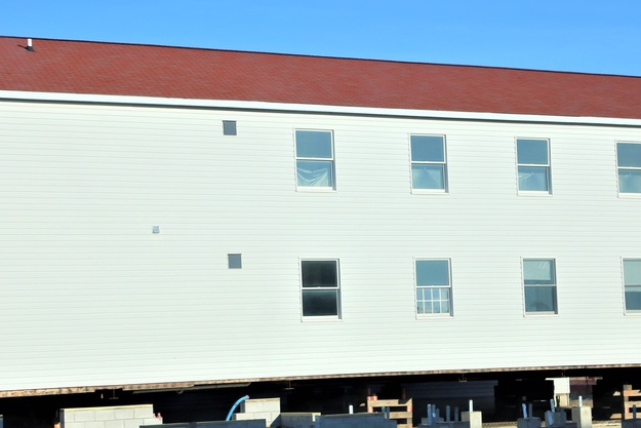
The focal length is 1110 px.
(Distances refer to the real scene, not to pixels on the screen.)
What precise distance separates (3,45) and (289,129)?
747 cm

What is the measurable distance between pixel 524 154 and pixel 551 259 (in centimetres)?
255

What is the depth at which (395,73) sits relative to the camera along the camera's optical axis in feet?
96.3

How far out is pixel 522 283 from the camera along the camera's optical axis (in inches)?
1008

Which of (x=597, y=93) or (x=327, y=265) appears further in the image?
(x=597, y=93)

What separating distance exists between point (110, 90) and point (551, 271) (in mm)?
10801

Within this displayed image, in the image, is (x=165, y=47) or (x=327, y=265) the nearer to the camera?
(x=327, y=265)

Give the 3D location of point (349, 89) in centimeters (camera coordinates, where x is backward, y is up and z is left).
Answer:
(-2653, 294, -69)

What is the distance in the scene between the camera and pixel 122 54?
2764cm

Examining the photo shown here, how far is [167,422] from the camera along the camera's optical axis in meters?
25.7

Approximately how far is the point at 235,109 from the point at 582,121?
8349mm

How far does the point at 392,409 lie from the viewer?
25772 millimetres

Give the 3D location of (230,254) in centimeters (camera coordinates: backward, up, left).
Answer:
(-2380, -85, 191)

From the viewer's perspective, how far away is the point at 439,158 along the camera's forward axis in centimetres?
2558

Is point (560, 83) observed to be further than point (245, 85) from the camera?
Yes

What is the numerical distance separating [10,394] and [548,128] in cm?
1344

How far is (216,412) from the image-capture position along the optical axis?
25.7m

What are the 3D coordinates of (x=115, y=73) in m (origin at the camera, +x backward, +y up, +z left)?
(-25.39, 3.14, 4.57)

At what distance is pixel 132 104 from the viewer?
23579 millimetres

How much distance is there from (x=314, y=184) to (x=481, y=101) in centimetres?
497

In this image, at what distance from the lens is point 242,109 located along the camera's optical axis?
79.8 ft
